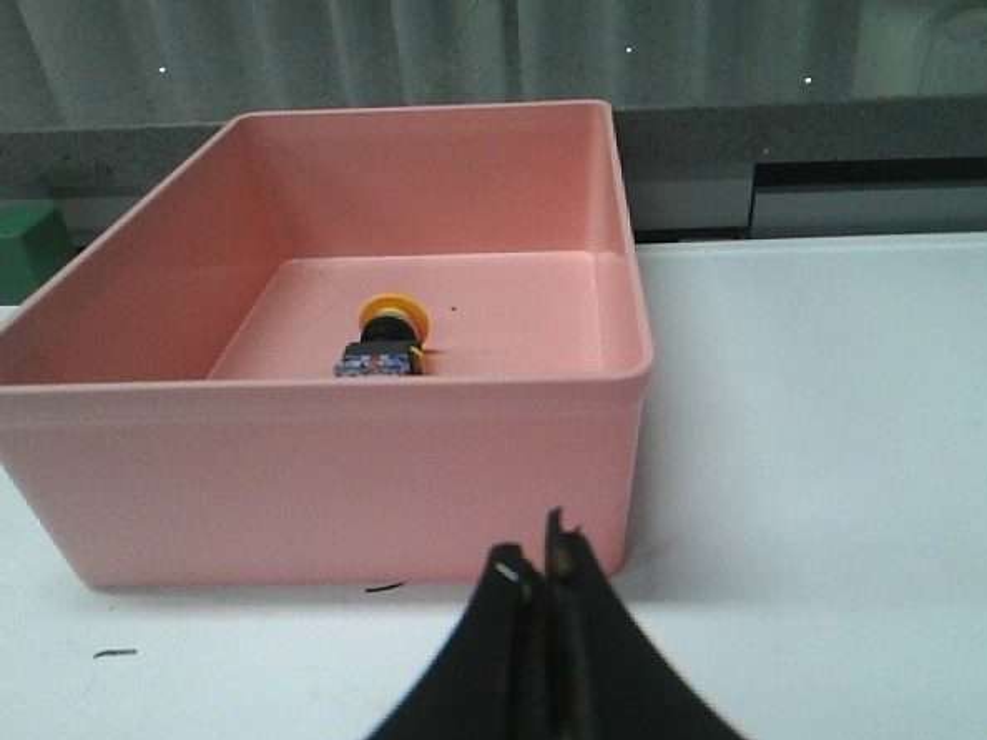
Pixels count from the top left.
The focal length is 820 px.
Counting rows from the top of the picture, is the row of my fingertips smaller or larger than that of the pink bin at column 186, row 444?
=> larger
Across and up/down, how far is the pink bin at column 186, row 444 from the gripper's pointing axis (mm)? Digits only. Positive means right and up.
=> -119, -47
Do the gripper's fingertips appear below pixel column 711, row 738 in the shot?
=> no
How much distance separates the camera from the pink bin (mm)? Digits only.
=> 279
